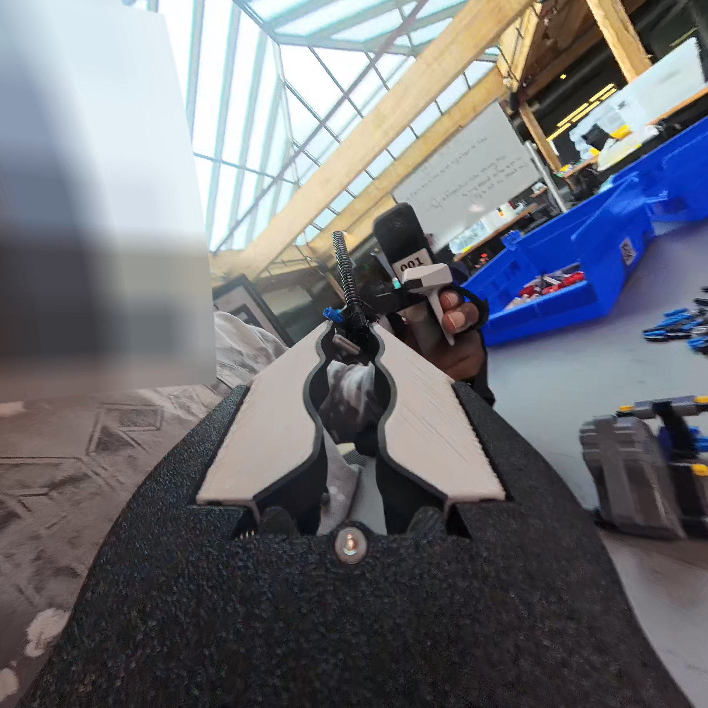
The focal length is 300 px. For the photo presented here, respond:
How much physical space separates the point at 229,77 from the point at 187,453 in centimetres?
687.9

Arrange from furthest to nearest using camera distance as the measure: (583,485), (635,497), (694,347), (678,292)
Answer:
(678,292)
(694,347)
(583,485)
(635,497)

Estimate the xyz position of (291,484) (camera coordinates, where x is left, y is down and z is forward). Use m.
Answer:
(0.014, 0.029, 0.067)

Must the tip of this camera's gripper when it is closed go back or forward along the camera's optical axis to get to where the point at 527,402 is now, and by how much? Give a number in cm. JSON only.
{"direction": "forward", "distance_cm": 14.6}

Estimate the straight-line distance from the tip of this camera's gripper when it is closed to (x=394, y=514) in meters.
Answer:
0.200

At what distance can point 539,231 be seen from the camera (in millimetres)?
589

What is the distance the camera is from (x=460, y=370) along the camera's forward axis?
267mm

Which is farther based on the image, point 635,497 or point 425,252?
point 425,252

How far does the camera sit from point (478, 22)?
161.01 inches

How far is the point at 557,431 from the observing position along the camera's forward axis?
0.790 feet

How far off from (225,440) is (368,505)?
0.914ft

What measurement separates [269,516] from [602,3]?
6295mm

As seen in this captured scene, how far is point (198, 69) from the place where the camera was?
4499 millimetres

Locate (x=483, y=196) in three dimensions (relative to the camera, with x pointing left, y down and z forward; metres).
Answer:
(-0.961, -1.163, 2.197)

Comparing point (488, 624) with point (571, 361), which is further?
point (571, 361)

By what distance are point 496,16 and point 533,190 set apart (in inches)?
109.16

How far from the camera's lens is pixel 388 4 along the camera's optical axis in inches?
195.91

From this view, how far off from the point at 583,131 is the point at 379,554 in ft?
19.618

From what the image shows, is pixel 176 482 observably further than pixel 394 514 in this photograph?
No

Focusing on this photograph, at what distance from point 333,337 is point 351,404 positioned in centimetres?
32.7

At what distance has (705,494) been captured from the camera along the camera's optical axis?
0.142 meters

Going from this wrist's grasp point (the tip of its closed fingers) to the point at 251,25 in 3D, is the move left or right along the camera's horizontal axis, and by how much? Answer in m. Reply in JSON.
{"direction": "left", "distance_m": 1.614}

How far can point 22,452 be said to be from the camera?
19.3 centimetres

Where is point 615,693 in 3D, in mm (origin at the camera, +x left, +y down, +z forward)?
(-33, 43, 38)

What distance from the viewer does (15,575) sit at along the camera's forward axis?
166 millimetres

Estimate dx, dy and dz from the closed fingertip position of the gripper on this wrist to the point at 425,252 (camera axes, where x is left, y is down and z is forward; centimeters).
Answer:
(-7.4, -9.1, 15.5)

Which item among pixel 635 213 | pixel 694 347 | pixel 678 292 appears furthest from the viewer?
pixel 635 213
